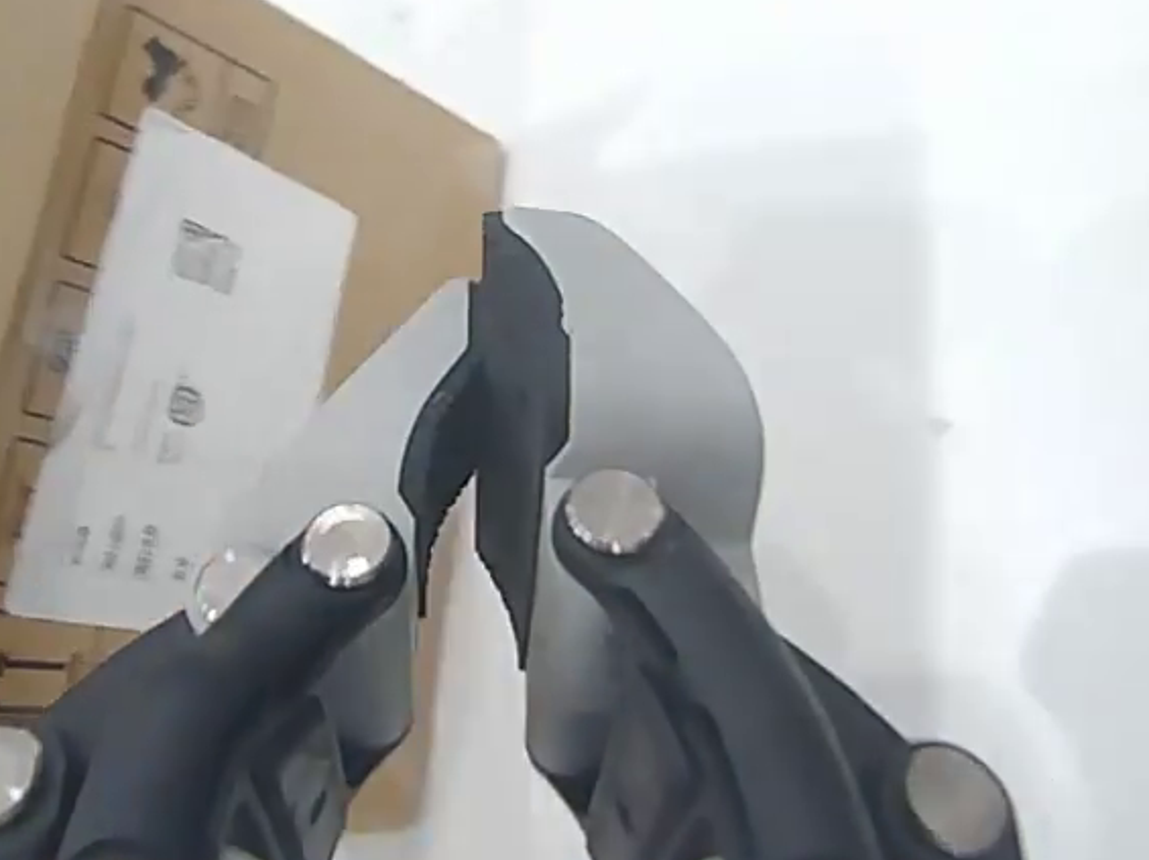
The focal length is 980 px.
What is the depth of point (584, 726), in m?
0.089
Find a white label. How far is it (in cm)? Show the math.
Location: (200, 358)
Edges: (123, 627), (256, 163)
Size in pixels = √((256 - 123)² + (627 - 163)²) = 483 px
Actual size ≈ 13.0 cm
Depth = focal length × actual size / size in pixels = 980 × 13.0 / 483 = 26.4 cm
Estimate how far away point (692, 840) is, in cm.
7.3
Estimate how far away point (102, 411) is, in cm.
24.8
